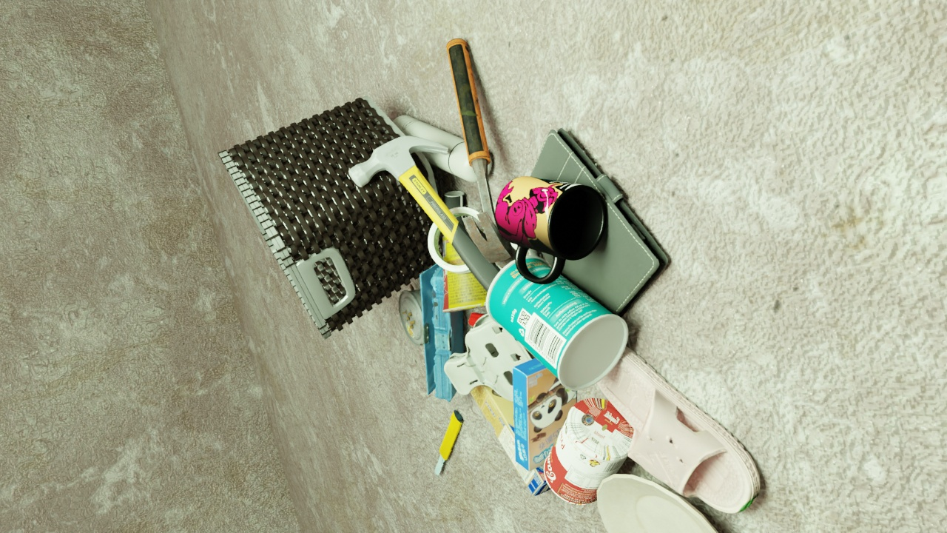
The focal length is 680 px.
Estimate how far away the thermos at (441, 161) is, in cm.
101.8
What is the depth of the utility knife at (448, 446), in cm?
130.9
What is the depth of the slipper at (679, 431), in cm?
76.0
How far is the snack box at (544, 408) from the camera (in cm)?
91.8
